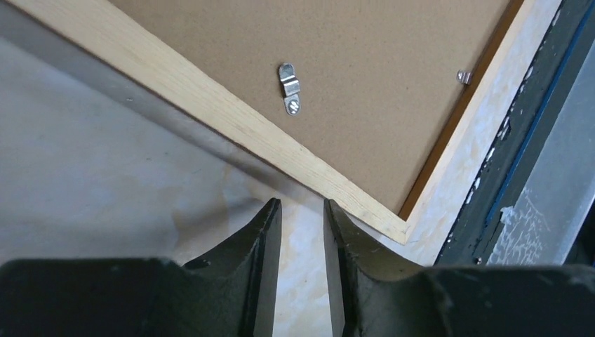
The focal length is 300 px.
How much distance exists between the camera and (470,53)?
20.8 centimetres

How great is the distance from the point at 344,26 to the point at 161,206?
0.389 ft

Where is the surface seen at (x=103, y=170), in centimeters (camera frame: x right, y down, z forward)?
(-7.3, 0.1, 11.0)

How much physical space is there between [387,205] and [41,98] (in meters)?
0.188

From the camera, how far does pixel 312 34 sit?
0.140m

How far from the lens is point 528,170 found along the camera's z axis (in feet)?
1.203

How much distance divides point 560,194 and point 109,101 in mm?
623

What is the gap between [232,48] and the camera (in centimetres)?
12.1

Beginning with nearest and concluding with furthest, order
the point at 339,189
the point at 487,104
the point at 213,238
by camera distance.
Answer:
1. the point at 213,238
2. the point at 339,189
3. the point at 487,104

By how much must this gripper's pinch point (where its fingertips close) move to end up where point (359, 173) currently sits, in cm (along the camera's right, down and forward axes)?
(3.5, -1.7, 3.5)

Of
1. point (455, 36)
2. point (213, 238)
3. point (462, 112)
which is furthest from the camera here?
point (462, 112)

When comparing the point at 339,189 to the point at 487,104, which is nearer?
the point at 339,189

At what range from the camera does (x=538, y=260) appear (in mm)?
524

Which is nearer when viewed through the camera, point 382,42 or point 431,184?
point 382,42

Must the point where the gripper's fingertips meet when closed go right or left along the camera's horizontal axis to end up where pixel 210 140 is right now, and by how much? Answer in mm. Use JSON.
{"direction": "left", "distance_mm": 40}

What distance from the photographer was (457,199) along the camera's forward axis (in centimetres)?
29.0

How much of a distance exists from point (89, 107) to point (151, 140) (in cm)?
2.3

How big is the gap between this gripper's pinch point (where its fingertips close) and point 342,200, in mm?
30

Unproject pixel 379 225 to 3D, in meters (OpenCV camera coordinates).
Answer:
(0.050, 0.037, 0.197)

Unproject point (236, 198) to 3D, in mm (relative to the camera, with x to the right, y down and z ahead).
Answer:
(-32, 14, 146)

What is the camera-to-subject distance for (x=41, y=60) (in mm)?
93

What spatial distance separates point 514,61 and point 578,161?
13.82 inches

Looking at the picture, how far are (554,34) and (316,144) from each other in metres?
0.328

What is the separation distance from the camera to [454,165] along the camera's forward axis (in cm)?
26.6

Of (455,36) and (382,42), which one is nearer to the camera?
(382,42)

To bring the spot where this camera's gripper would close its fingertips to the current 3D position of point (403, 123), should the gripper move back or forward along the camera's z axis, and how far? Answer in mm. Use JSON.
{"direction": "forward", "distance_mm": 41}

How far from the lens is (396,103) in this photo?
18.0cm
